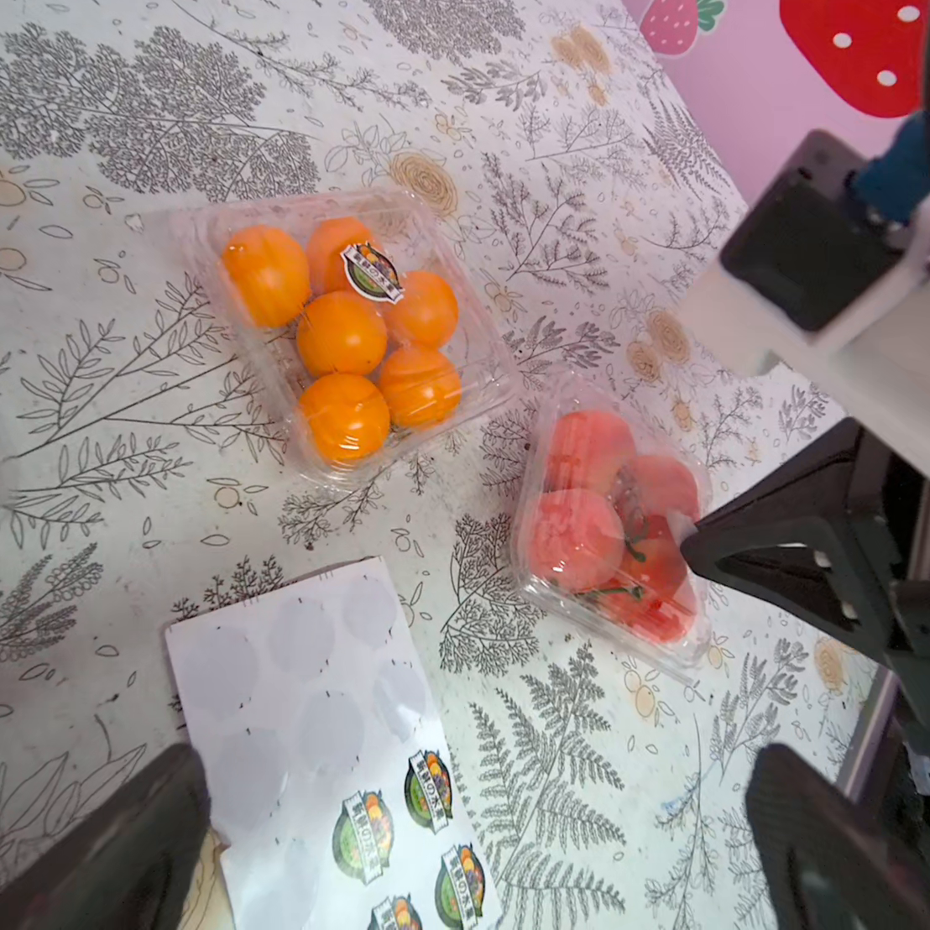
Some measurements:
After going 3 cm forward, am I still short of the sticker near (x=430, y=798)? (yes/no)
Yes

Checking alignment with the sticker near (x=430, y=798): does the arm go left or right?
left

